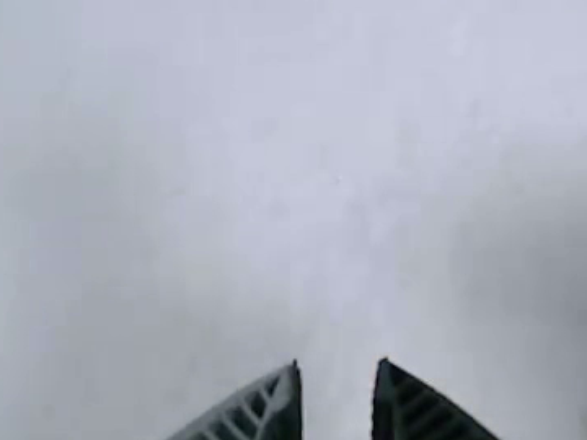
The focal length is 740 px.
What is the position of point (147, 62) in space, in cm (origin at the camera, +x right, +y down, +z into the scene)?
(-3.9, -4.3, 20.4)

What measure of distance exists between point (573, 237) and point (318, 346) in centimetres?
6.5

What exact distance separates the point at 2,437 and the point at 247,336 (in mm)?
61

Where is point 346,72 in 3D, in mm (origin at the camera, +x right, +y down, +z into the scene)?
(14, -39, 194)

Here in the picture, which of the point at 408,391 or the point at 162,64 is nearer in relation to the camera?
the point at 408,391

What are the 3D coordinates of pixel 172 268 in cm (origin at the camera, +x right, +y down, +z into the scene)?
(-3.0, 1.2, 18.2)

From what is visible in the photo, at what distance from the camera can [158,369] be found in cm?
17.4

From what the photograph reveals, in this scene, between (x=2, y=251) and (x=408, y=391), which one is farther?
(x=2, y=251)

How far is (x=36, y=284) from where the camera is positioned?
7.33 inches

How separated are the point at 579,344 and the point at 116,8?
0.15 m

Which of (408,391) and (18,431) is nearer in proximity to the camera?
(408,391)

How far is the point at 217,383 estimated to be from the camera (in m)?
0.17

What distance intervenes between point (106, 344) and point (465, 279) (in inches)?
3.40

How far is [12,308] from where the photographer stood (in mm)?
185

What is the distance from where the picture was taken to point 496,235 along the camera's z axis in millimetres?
174

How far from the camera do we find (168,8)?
0.686 feet

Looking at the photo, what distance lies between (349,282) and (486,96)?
0.06 metres

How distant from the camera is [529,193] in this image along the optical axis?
17.6 cm

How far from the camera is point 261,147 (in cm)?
19.0

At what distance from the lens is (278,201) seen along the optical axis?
184 mm

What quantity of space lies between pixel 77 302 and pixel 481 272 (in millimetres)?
98
